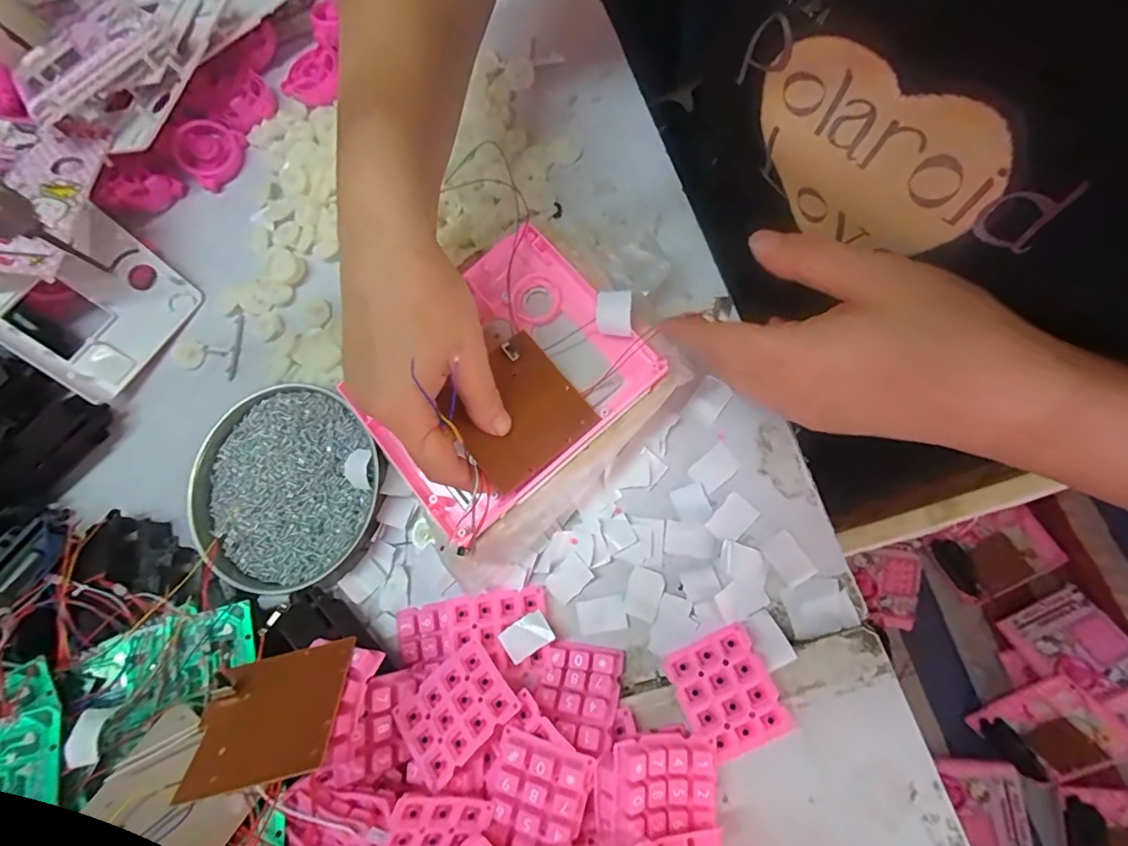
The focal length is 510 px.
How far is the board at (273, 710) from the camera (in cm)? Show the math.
Edges: (172, 803), (354, 638)
True size ≈ 12.5 cm
Size in the image = √((354 − 172)² + (803 − 638)²) = 246 px
Depth = focal length × true size ÷ size in the image = 510 × 12.5 ÷ 246 = 25.9 cm
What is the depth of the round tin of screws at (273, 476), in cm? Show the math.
Edges: (284, 384), (284, 595)
True size ≈ 14.7 cm
Size in the image = 595 − 384 = 211 px
Depth = focal length × true size ÷ size in the image = 510 × 14.7 ÷ 211 = 35.5 cm
